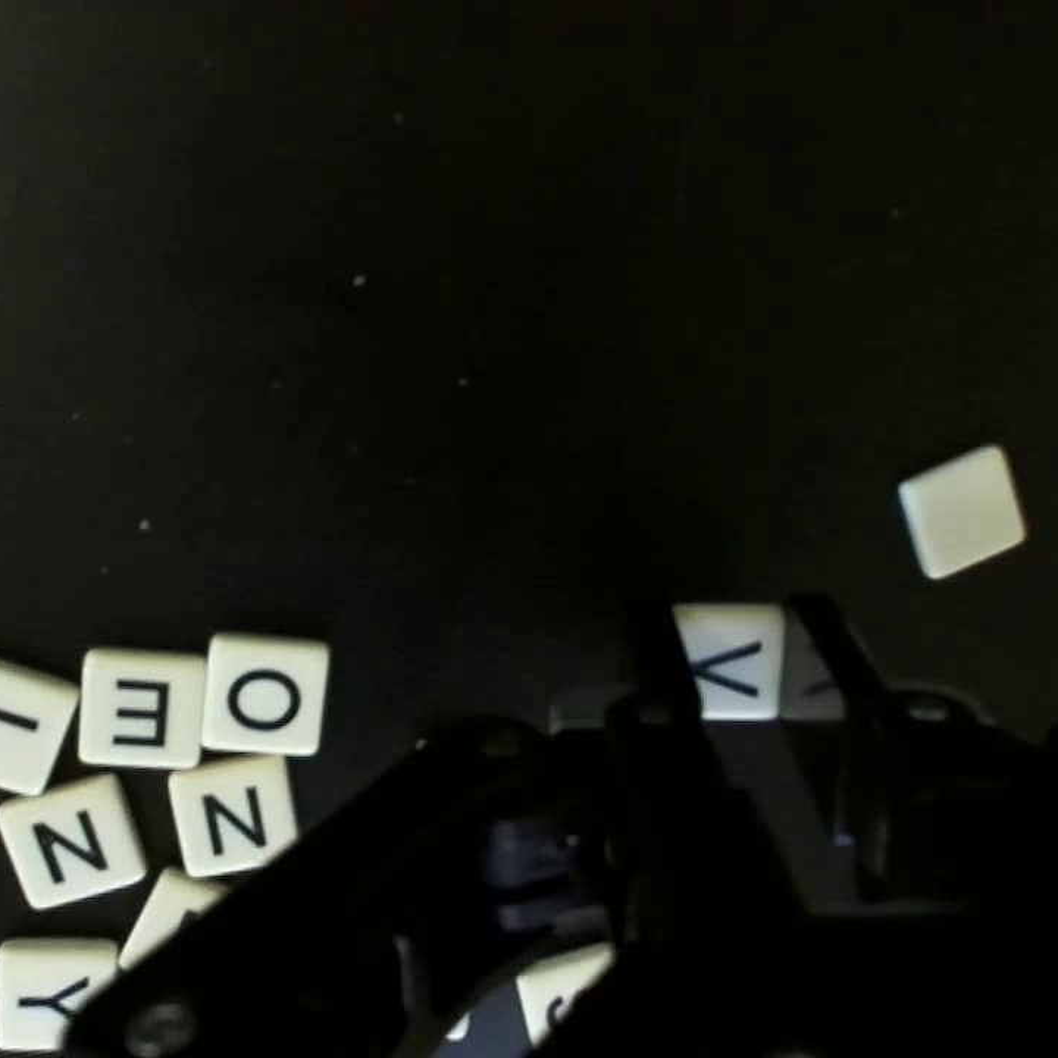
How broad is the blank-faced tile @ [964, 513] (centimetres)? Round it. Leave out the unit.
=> 2
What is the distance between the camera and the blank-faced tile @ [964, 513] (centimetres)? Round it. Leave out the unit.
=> 19
